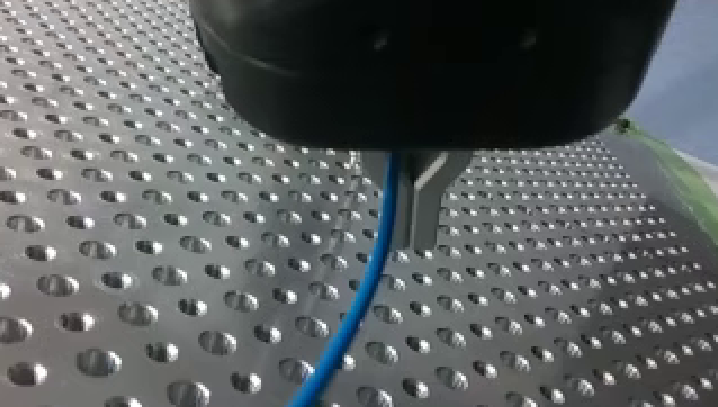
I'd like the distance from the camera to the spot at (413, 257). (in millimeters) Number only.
240

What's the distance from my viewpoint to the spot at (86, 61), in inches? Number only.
12.2

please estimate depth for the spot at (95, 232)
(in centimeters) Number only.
18.8

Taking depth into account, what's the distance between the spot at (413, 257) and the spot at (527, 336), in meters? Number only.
0.047

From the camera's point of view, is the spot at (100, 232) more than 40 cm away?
no

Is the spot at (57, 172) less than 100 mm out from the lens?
no

